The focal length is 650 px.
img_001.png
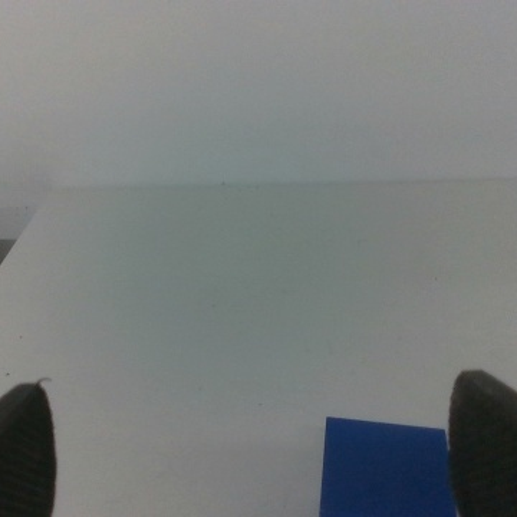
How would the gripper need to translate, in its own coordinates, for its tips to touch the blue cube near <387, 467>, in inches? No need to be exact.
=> Right 2 inches, then down 4 inches, then forward 5 inches.
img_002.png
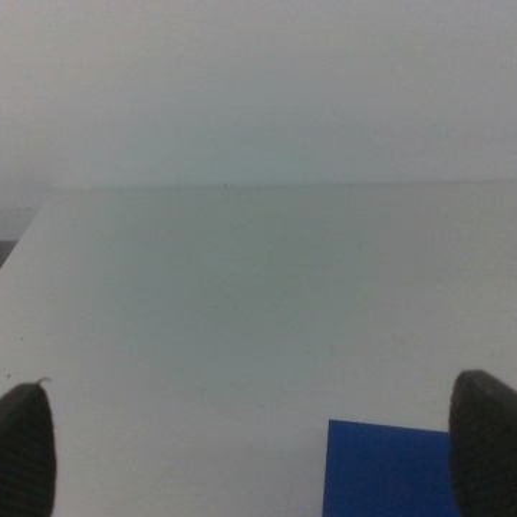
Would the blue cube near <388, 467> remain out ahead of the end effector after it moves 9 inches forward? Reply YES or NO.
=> NO.
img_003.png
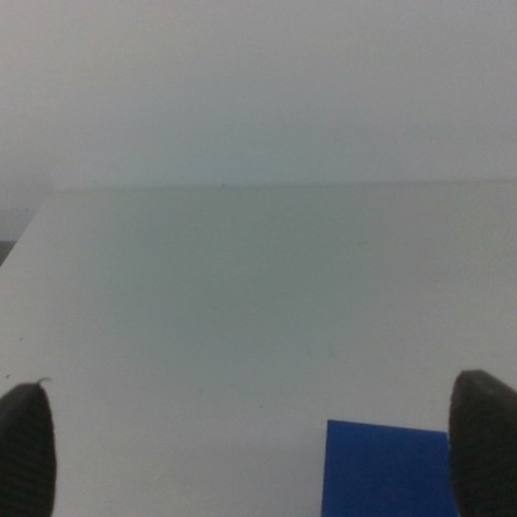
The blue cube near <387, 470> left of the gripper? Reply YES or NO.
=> NO.
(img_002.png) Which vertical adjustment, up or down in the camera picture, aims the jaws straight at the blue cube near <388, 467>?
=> Down.
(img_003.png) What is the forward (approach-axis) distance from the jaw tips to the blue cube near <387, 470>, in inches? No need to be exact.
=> 5 inches.
